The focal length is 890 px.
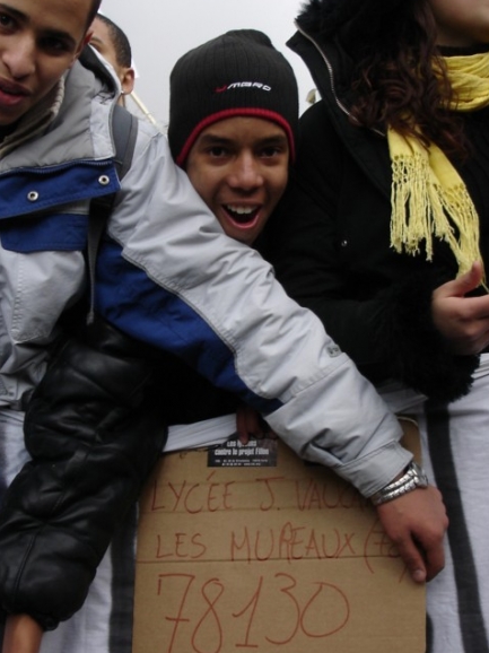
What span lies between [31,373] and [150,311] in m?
0.29

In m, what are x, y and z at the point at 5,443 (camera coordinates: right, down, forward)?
(-0.52, 0.25, 1.89)

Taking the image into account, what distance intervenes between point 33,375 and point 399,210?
0.86 m

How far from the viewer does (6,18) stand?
184cm

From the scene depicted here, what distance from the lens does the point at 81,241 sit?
6.00 ft

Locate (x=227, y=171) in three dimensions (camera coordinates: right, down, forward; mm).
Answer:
(-39, -351, 2019)

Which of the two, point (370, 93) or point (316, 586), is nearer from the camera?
point (316, 586)

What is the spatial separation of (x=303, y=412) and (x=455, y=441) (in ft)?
1.22

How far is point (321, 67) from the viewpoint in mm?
2172

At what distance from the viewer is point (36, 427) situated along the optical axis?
179cm

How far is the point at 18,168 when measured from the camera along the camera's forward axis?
70.5 inches

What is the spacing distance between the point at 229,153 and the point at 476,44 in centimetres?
66

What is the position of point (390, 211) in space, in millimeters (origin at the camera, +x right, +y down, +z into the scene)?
(325, -256, 2007)

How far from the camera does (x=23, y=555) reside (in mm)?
1667

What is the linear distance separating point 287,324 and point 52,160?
0.59m

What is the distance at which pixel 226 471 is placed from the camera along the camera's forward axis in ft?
6.24

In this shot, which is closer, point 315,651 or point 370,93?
point 315,651

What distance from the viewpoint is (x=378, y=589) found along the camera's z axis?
1754mm

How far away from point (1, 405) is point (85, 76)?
77 centimetres

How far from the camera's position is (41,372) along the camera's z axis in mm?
1876
